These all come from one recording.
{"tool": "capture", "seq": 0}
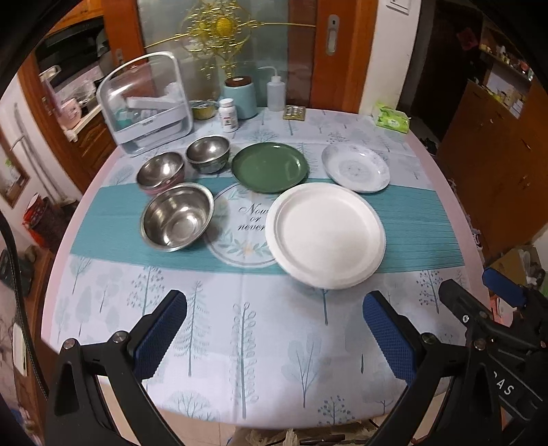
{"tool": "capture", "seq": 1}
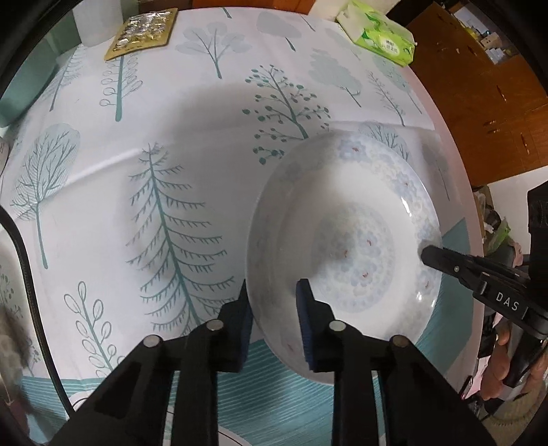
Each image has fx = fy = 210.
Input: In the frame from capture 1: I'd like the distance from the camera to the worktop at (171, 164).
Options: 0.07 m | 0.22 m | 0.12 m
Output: 0.12 m
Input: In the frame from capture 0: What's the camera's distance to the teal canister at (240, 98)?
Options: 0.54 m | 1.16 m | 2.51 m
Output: 0.54 m
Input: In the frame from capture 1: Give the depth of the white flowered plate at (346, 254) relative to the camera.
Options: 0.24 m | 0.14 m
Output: 0.14 m
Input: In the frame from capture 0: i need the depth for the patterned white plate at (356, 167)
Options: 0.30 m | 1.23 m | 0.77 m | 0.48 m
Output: 0.48 m
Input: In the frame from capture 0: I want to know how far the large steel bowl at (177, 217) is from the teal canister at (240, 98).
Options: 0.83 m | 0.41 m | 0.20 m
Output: 0.41 m
